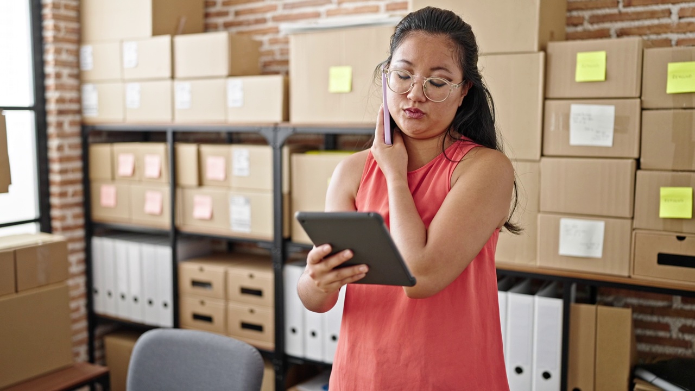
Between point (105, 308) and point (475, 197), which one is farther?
point (105, 308)

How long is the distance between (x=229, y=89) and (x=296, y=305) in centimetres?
106

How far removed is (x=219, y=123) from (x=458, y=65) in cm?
193

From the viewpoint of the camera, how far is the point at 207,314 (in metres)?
2.98

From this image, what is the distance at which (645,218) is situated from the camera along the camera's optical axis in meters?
2.02

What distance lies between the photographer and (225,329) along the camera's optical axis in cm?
296

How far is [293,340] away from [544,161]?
1.41 meters

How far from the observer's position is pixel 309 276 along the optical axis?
1.10 m

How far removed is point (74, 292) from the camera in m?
3.30

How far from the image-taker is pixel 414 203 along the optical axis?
1090 mm

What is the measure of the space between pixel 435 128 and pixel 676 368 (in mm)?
1546

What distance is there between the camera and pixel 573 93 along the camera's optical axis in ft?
6.81

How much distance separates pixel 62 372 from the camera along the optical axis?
2248 millimetres

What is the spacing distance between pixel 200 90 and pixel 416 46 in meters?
1.97

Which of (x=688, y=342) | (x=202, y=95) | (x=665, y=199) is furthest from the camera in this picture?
(x=202, y=95)

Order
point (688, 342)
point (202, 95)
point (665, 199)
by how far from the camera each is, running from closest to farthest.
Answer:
point (665, 199), point (688, 342), point (202, 95)

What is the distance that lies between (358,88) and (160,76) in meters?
1.11

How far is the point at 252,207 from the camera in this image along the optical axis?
2811mm

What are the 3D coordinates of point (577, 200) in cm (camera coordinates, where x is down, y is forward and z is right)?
(2, 209, 81)

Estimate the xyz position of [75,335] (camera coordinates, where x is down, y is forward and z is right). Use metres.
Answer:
(0.78, 3.31, -1.51)

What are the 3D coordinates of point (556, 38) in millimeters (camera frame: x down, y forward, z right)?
(-604, 2281, 804)

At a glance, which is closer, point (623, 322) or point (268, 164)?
point (623, 322)

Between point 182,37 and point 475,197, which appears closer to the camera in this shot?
point 475,197
